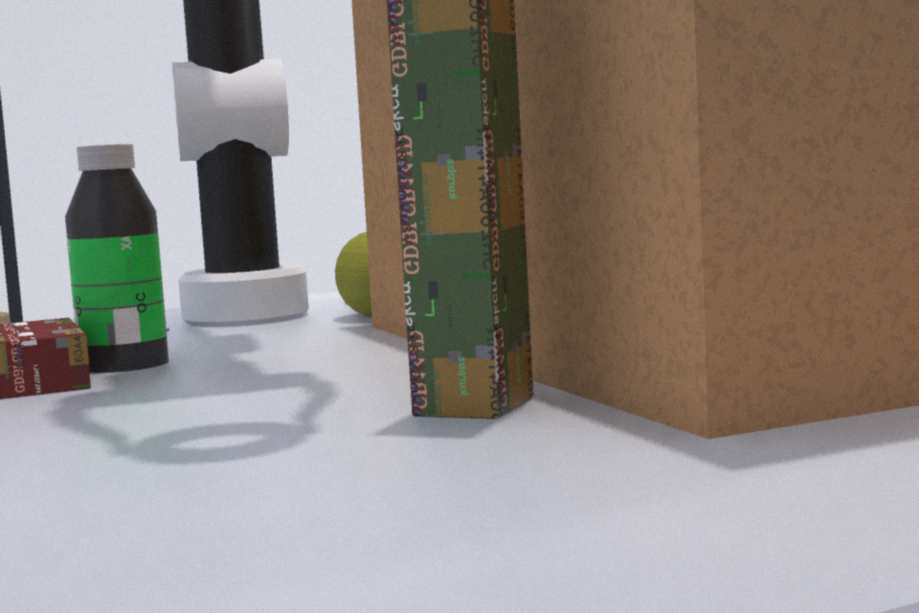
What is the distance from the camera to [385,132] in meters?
0.73

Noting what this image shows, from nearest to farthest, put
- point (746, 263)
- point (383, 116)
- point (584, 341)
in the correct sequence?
point (746, 263)
point (584, 341)
point (383, 116)

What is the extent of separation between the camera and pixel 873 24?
0.45m

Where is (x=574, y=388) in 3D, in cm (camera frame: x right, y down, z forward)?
(5.0, 3.5, 53.0)

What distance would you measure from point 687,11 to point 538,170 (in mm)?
134

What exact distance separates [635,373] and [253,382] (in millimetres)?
212

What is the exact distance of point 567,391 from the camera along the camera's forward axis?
537 mm

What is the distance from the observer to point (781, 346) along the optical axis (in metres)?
0.45

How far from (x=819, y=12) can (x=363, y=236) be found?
430mm

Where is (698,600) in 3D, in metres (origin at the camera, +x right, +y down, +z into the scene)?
(0.055, 0.067, 0.282)

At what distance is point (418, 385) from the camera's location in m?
0.50

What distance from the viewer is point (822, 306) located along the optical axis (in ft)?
1.48

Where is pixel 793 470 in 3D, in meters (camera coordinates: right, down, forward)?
(0.105, 0.052, 0.389)

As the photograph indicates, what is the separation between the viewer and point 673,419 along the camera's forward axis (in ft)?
1.50

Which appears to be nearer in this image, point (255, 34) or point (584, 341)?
point (584, 341)

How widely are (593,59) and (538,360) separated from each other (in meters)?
0.14

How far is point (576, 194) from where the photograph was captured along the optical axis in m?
0.51

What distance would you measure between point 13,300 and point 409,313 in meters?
1.68

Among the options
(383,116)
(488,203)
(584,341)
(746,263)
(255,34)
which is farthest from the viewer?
(255,34)

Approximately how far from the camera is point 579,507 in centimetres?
36.2

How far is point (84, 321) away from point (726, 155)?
0.38 metres

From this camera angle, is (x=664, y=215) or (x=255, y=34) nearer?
(x=664, y=215)
